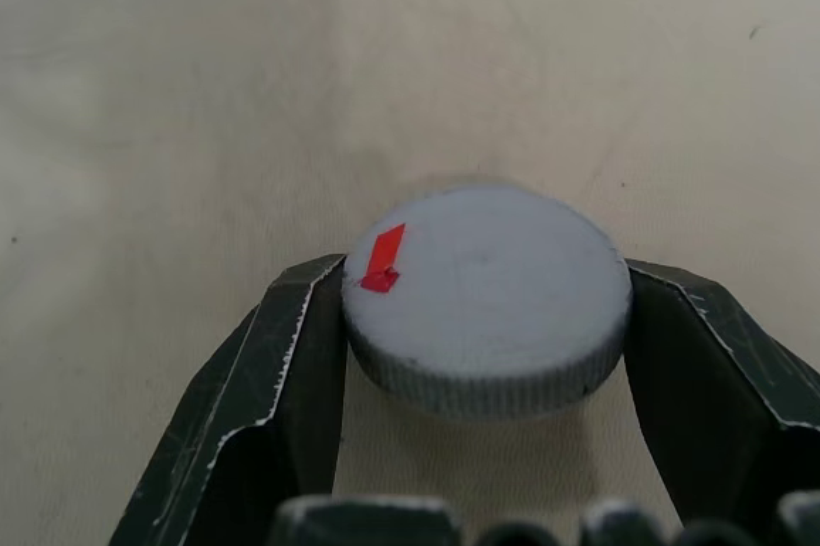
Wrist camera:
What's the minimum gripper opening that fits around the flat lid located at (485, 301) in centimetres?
About 4.4 cm
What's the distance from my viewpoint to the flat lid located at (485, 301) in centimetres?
About 8.4 cm
